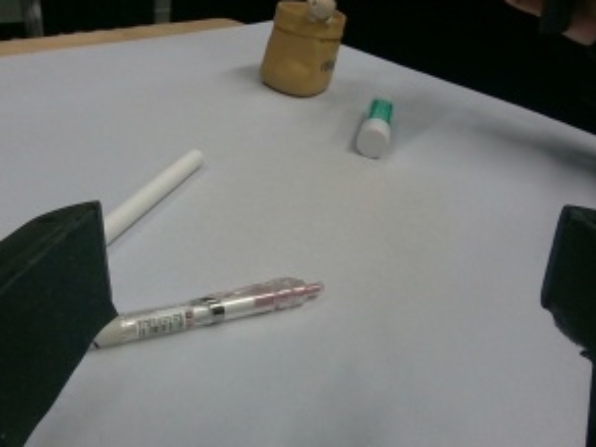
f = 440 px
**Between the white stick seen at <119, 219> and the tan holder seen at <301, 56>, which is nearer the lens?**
white stick

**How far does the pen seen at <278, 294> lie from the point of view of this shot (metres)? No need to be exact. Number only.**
0.21

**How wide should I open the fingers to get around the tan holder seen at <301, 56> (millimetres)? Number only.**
70

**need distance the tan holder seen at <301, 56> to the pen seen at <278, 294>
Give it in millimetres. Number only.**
291

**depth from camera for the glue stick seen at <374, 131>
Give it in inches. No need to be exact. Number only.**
14

